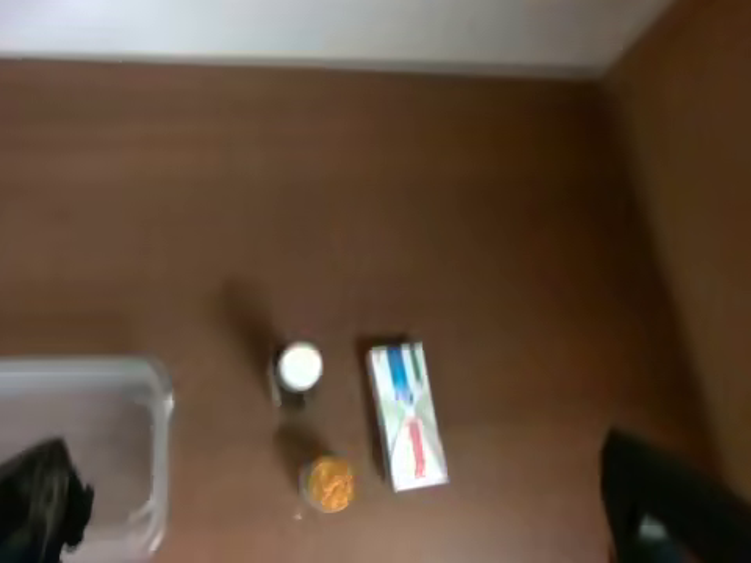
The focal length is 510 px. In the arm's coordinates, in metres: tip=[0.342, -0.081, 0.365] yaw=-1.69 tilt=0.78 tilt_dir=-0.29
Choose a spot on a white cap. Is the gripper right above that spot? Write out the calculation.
White cap: pixel (299, 365)
Where the gripper would land: (249, 461)
Gap right in the picture ≈ 0.028 m
Gap up in the picture ≈ 0.066 m
Picture right, in the arm's axes = (cos(yaw), sin(yaw)) = (cos(-1.69), sin(-1.69)) = (-0.119, -0.993)
Picture up, in the arm's axes = (-sin(yaw), cos(yaw)) = (0.993, -0.119)
Move = gap right · picture right + gap up · picture up = 0.028 · (-0.119, -0.993) + 0.066 · (0.993, -0.119) = (0.062, -0.036) m
Goal = tip + move = (0.342, -0.081) + (0.062, -0.036) = (0.404, -0.117) m
Length of the move = √(0.062² + (-0.036)²) = 0.072 m
Lined up (within 0.02 m)? 0.072 ≥ 0.02, so no
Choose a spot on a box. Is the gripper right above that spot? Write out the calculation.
Box: pixel (396, 365)
Where the gripper would land: (249, 461)
Gap right in the picture ≈ 0.128 m
Gap up in the picture ≈ 0.084 m
Picture right, in the arm's axes = (cos(yaw), sin(yaw)) = (cos(-1.69), sin(-1.69)) = (-0.119, -0.993)
Picture up, in the arm's axes = (-sin(yaw), cos(yaw)) = (0.993, -0.119)
Move = gap right · picture right + gap up · picture up = 0.128 · (-0.119, -0.993) + 0.084 · (0.993, -0.119) = (0.068, -0.137) m
Goal = tip + move = (0.342, -0.081) + (0.068, -0.137) = (0.410, -0.218) m
Length of the move = √(0.068² + (-0.137)²) = 0.153 m
Lined up (within 0.02 m)? 0.153 ≥ 0.02, so no
